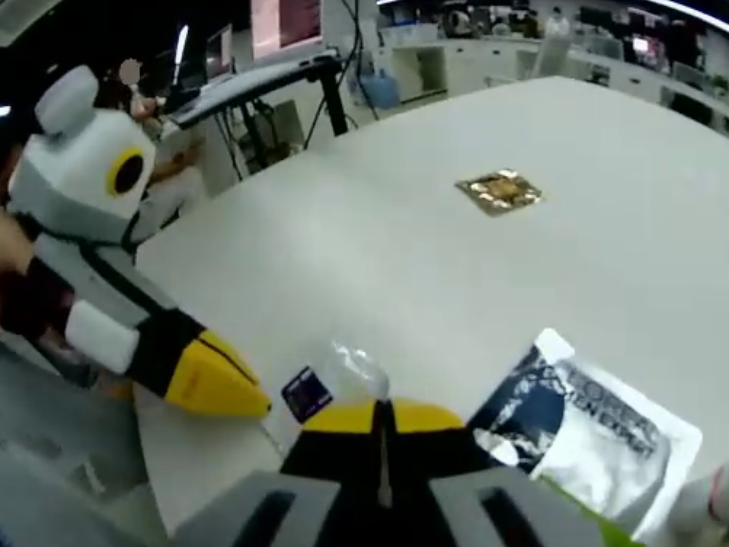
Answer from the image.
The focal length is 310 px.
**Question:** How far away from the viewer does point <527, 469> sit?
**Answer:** 9.2 cm

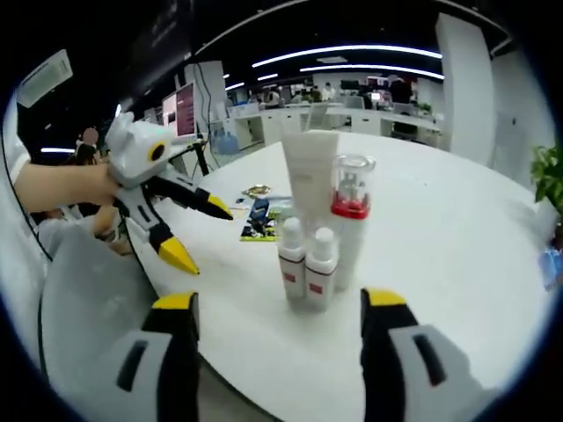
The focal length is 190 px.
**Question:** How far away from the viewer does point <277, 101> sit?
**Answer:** 415.7 cm

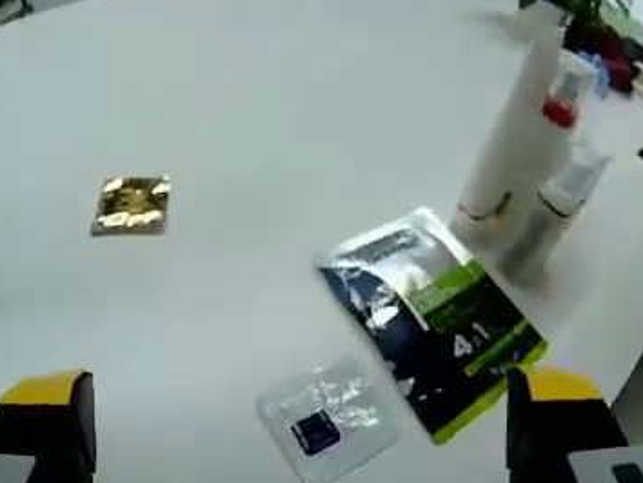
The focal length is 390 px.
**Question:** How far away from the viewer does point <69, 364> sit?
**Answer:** 19.9 cm

